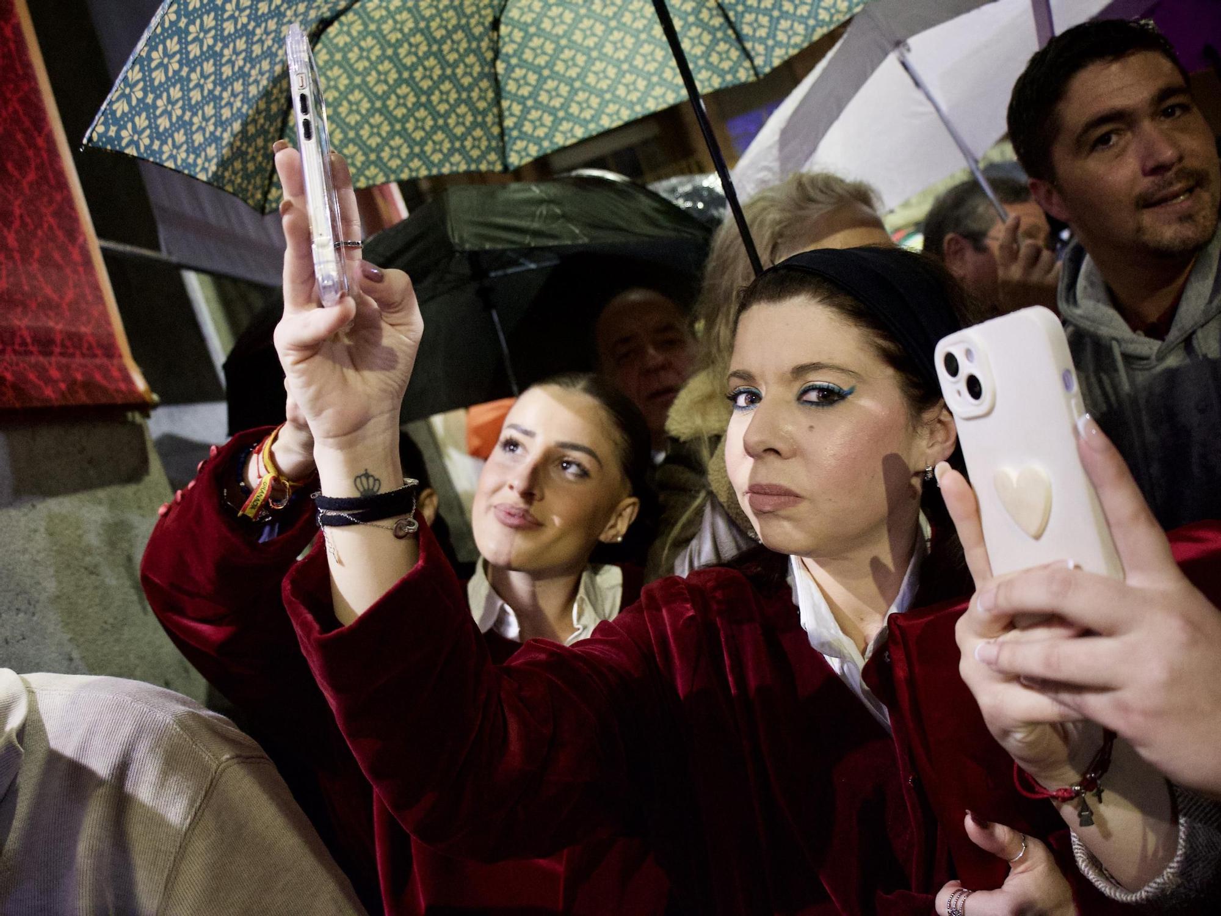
> How much distance lies between the red string bracelet @ (1077,786) and the smartphone @ (316,168), point to point?
A) 11.1 in B) 44.4 in C) 22.2 in
C
> Give me the depth of the black headband.
A) 34.4 in B) 67.4 in C) 17.5 in D) 8.9 in
A
> Camera distance of the black cord bracelet @ (365,505)?
A) 18.6 in B) 27.7 in C) 8.4 in D) 12.5 in
B
> What is the depth value of the smartphone @ (316,168)?
A) 44.5 in B) 9.2 in C) 15.6 in D) 26.3 in
D
> Where along the depth axis is the red string bracelet @ (1077,786), counting from the camera?
A) 26.3 in B) 44.8 in
A
> If you measured from the camera, how much farther would the dark green umbrella @ (503,287) be than the white iphone case @ (1024,442)?
A) 44.9 in B) 15.7 in C) 76.1 in D) 26.5 in
A
> What's the z-distance of the point at (826,382) from the camera?
A) 33.1 in B) 52.8 in
A
